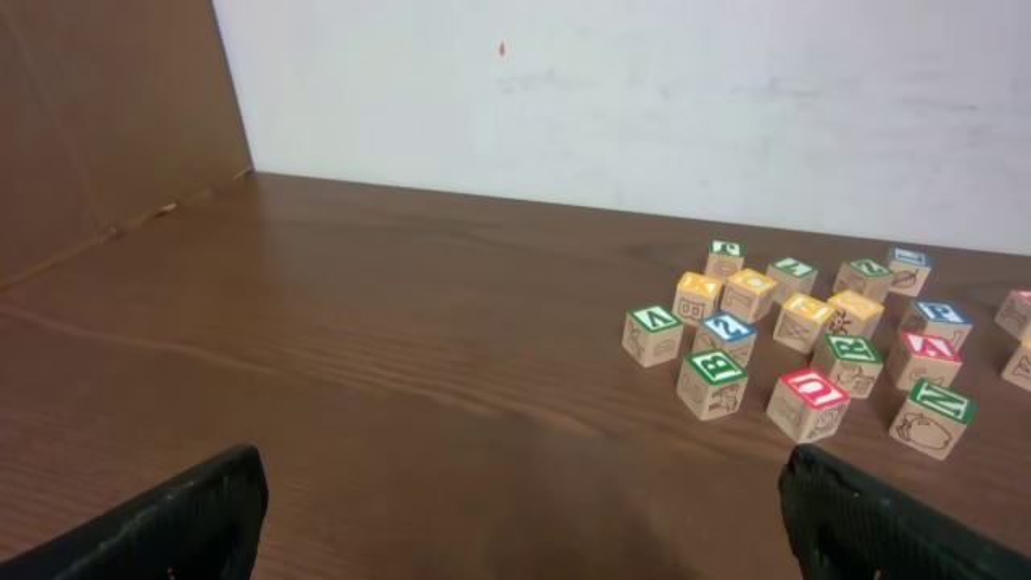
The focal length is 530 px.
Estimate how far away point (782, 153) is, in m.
0.543
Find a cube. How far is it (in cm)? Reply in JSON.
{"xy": [714, 377], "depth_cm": 32.0}
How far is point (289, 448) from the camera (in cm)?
30.5
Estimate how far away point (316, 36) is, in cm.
59.7
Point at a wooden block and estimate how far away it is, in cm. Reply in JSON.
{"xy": [653, 329], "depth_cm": 36.0}
